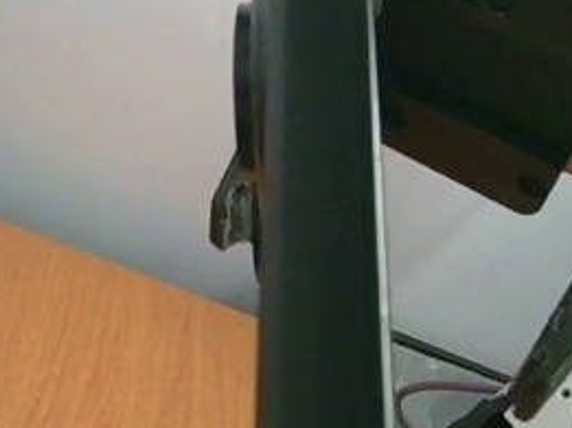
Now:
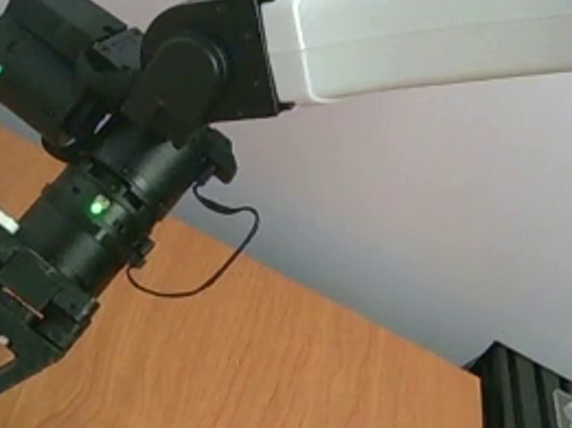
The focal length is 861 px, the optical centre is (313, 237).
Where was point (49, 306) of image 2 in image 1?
moved
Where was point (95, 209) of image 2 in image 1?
moved
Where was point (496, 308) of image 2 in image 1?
hidden
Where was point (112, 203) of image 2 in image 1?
moved
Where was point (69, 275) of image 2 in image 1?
moved
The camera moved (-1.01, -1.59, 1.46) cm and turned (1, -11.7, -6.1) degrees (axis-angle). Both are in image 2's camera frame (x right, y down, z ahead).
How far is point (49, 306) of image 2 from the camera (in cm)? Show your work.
In image 1: it moved, so can't triangulate
Estimated depth ≈ 39.2 cm
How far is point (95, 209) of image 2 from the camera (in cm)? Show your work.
In image 1: it moved, so can't triangulate
Estimated depth ≈ 41.1 cm
